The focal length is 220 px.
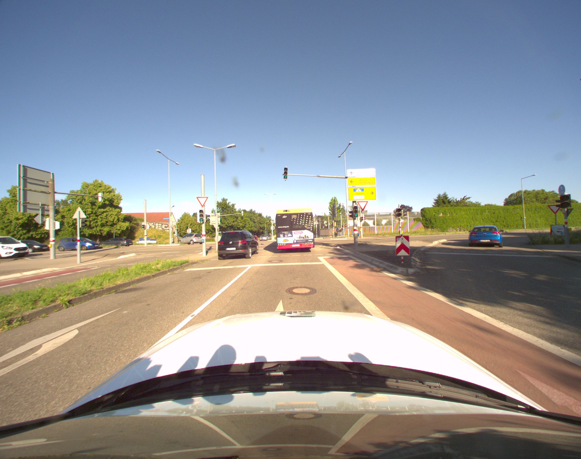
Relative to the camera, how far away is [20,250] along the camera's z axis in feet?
63.9

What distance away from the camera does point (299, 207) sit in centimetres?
1429

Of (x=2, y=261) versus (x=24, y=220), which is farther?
(x=24, y=220)

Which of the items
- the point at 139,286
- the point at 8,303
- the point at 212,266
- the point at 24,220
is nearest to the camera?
the point at 8,303

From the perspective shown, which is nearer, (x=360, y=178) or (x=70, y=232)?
(x=360, y=178)

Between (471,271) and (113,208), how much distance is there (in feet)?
184

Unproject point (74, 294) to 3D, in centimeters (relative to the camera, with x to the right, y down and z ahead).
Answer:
(-538, 160, 531)

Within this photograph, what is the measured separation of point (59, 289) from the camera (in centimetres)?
539

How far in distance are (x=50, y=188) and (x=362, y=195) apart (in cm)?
2430

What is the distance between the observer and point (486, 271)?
24.3ft

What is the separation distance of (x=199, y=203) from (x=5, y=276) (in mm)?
9072

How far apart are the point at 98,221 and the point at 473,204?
79540 mm

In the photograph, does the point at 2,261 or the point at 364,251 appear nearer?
the point at 364,251

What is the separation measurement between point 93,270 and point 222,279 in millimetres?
8432

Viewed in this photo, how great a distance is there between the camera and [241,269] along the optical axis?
29.2ft

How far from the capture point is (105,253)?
70.5 feet

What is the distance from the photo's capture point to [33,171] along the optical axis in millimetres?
16294

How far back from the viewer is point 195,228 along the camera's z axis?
54.3 meters

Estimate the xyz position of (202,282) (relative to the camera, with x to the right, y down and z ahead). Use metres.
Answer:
(-2.94, 1.70, 6.96)

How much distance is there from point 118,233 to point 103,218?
4.88 meters

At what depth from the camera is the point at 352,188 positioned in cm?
1560

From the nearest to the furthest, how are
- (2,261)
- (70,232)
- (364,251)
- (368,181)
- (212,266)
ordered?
(212,266) → (364,251) → (368,181) → (2,261) → (70,232)

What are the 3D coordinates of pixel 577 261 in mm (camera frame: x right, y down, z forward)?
(11154, 1309, 8563)
